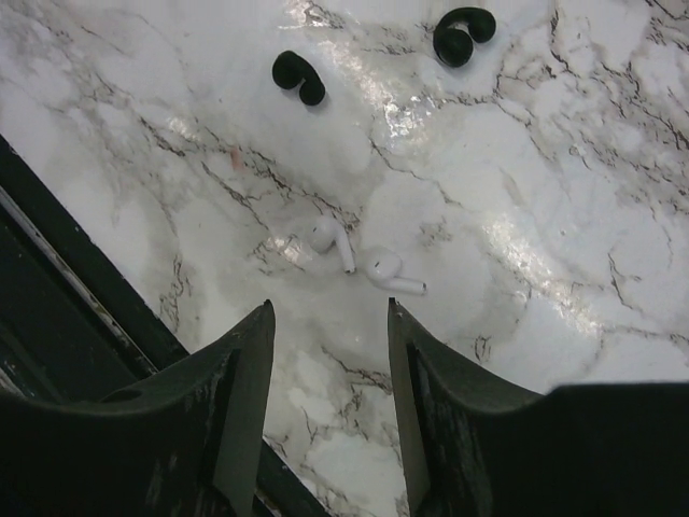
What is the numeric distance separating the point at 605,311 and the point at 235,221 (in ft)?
0.613

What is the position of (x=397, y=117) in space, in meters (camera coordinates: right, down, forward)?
(0.024, -0.068, 0.201)

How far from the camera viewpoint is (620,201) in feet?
0.632

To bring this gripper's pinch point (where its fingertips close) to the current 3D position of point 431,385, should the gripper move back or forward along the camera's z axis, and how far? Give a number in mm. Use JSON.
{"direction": "back", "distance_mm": 68}

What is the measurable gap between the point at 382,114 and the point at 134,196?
0.137m

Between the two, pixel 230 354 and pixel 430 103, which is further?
pixel 430 103

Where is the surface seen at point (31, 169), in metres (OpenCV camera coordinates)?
(-0.173, -0.050, 0.228)

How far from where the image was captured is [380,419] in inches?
8.68

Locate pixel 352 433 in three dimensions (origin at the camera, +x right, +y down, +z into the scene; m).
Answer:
(0.003, 0.092, 0.223)

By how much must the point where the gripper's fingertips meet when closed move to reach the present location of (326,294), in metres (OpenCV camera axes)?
(-0.004, -0.002, 0.067)

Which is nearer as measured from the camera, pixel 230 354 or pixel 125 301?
pixel 230 354

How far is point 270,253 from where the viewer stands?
0.217 metres

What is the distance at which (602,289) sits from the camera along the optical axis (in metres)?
0.198

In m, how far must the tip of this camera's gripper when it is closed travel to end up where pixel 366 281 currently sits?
0.066

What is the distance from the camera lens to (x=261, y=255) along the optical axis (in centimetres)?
21.8

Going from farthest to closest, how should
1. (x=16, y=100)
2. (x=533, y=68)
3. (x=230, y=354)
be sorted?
1. (x=16, y=100)
2. (x=533, y=68)
3. (x=230, y=354)

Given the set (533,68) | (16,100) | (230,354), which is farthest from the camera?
(16,100)

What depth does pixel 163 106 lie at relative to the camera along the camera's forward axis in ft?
0.704

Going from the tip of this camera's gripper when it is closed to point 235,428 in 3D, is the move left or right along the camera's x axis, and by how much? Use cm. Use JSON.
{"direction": "left", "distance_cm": 2.0}

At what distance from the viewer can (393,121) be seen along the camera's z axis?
201 mm

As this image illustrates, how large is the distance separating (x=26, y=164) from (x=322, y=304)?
7.15 inches

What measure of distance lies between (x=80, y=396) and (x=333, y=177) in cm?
19.3

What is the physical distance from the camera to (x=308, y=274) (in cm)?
21.6

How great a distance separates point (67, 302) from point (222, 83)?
15.0cm

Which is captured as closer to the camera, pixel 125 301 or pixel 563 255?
pixel 563 255

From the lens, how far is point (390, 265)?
0.679 feet

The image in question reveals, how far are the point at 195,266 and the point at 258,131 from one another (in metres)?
0.078
